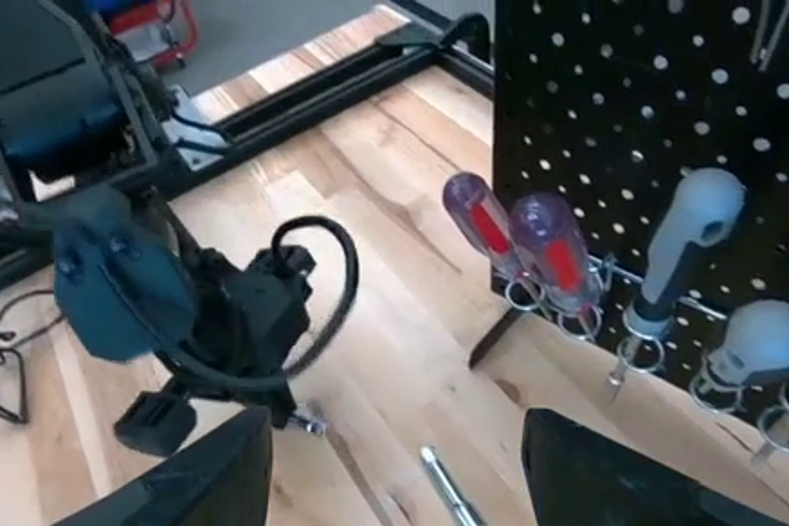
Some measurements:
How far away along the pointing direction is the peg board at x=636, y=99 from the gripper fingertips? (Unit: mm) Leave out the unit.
205
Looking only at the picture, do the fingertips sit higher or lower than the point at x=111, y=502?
higher
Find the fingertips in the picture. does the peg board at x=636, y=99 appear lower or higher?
higher
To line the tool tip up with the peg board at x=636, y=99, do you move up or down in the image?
up
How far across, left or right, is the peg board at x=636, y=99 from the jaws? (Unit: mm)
right 130
